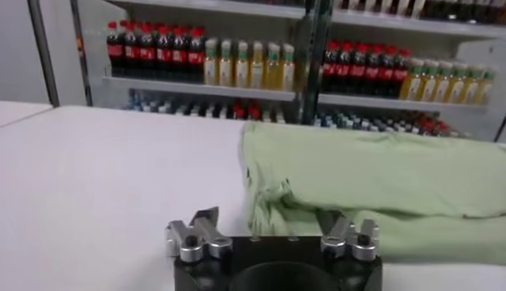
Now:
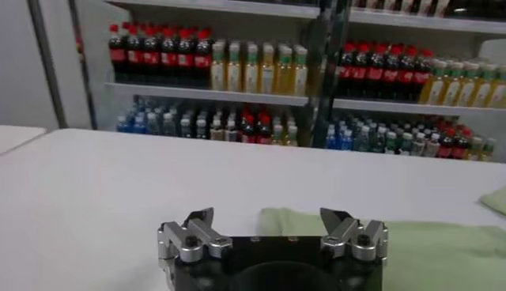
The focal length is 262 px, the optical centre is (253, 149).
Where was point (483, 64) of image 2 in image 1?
[457, 63]
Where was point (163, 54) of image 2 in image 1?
[158, 51]
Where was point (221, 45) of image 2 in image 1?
[214, 42]
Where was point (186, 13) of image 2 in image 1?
[180, 12]
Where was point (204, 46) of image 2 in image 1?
[197, 43]
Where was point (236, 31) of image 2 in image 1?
[229, 30]
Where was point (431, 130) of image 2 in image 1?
[411, 125]
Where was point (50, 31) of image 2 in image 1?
[48, 28]
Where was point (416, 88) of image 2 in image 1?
[396, 84]
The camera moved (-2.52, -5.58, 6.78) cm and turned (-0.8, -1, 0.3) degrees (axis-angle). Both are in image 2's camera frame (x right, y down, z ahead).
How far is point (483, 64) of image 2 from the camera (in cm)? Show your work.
Same point in image 1: (457, 63)
Lens distortion: small
Without the rotation = (457, 63) rotated by (0.8, 1, -0.3) degrees = (465, 57)
Disparity in x = 465 - 483 = -18 px
Pixels from centre = 465 - 253 = 212 px
Depth = (focal length × move right - pixels from centre × move ahead) / disparity = (262 × (-2.52) - 212 × 6.78) / (-18) = (-660.24 - 1437.36) / (-18) = -2097.6 / (-18) = 116.5 cm
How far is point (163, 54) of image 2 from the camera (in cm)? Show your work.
Same point in image 1: (158, 51)
Lens distortion: small
Without the rotation = (158, 51) rotated by (0.8, 1, -0.3) degrees = (162, 48)
Disparity in y = 48 - 54 = -6 px, too small to triangulate
Estimated depth ≈ 110.5 cm
